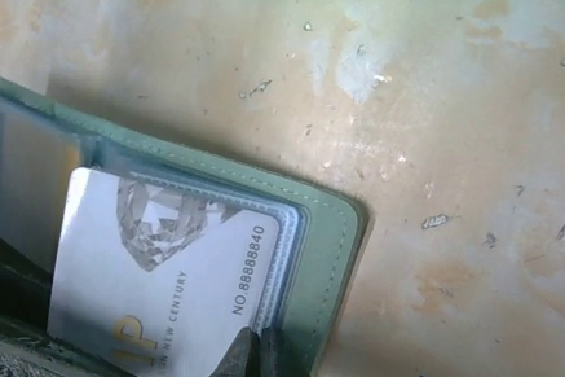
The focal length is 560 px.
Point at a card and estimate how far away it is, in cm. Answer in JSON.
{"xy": [167, 251], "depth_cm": 14.6}
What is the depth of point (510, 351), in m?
0.118
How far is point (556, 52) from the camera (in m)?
0.108
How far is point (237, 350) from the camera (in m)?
0.125
